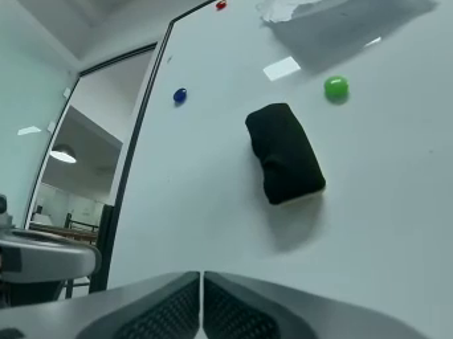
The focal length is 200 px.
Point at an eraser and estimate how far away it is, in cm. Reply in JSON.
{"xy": [284, 152], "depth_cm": 18.0}
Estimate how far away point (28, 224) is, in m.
1.12
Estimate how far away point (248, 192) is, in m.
0.23
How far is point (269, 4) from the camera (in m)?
0.32
